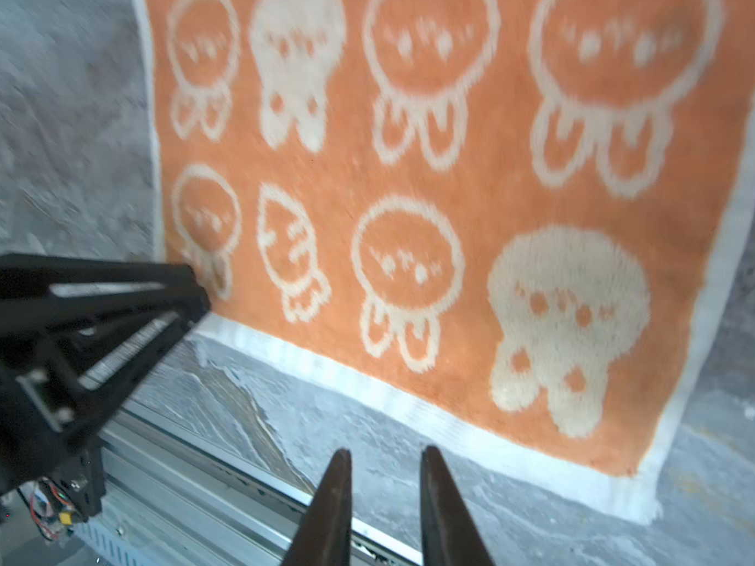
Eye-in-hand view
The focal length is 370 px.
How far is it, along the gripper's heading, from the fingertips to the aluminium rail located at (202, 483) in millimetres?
100
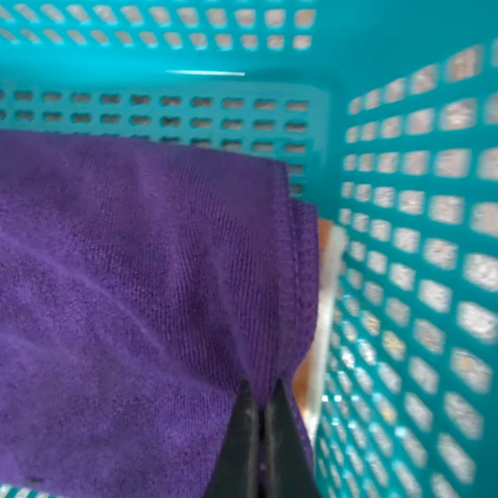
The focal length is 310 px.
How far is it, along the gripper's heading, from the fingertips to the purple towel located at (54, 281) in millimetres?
44
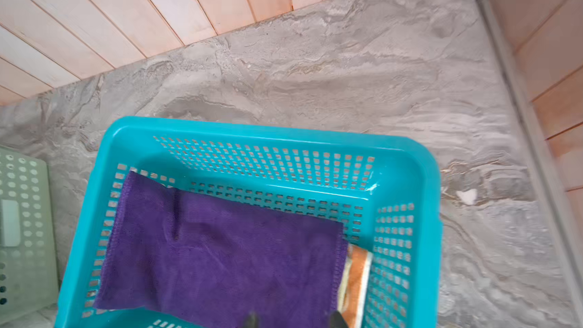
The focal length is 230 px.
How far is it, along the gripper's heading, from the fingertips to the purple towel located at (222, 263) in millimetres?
135
